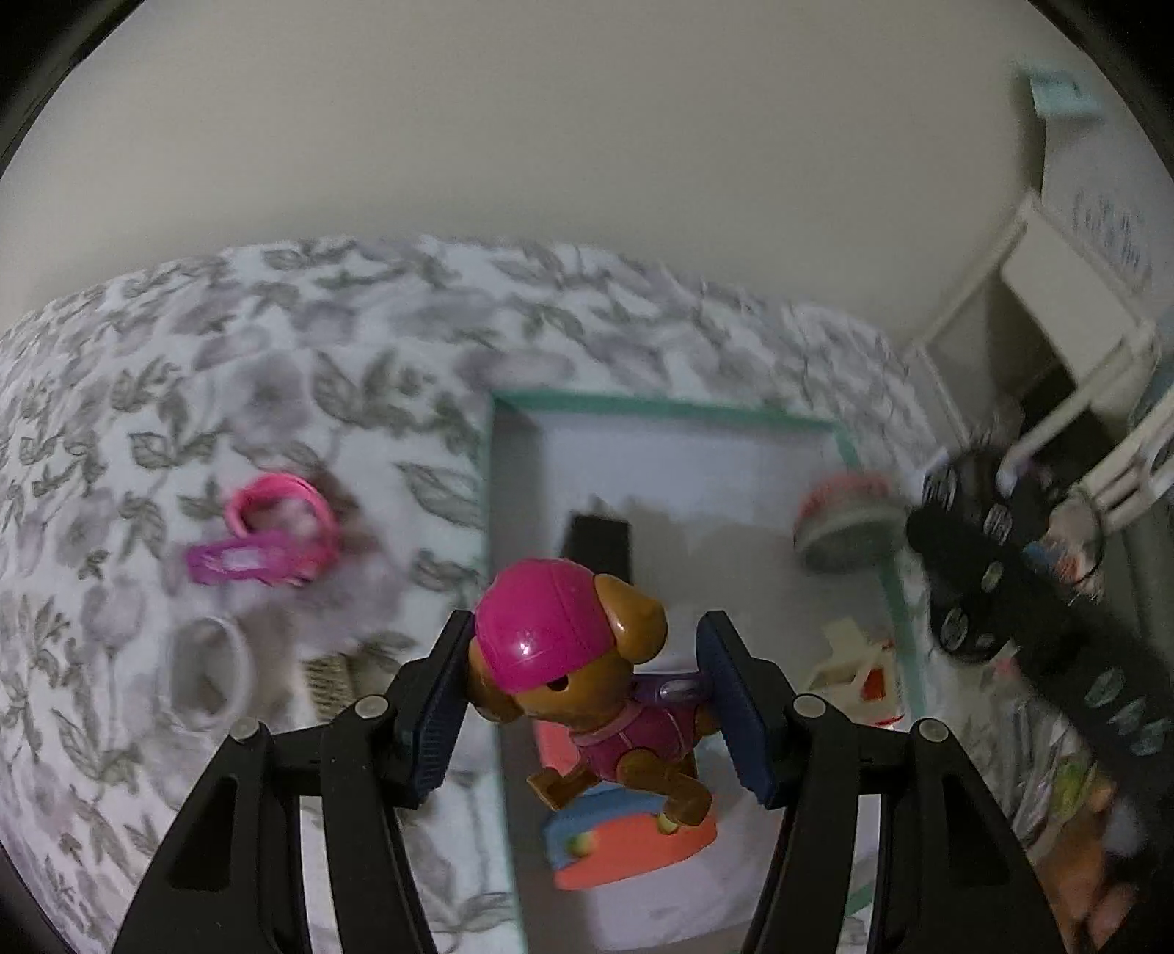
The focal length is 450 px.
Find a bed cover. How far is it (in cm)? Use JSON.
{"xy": [292, 354], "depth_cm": 22.5}
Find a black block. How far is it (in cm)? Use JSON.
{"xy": [599, 547], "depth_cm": 17.7}
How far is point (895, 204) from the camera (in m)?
0.285
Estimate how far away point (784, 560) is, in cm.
23.9
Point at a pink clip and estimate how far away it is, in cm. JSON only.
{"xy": [249, 561], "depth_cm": 15.3}
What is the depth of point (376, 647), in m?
0.178
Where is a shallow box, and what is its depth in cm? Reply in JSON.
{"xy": [662, 406], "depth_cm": 24.1}
